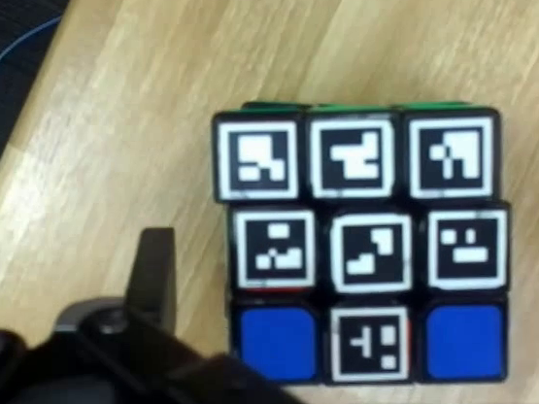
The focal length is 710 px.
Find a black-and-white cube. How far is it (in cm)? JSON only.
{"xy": [370, 345], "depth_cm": 14.1}
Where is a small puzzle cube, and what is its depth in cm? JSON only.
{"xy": [357, 189], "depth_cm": 13.9}
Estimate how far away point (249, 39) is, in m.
0.19
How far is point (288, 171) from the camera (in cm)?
14.0
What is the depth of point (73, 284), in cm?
20.1
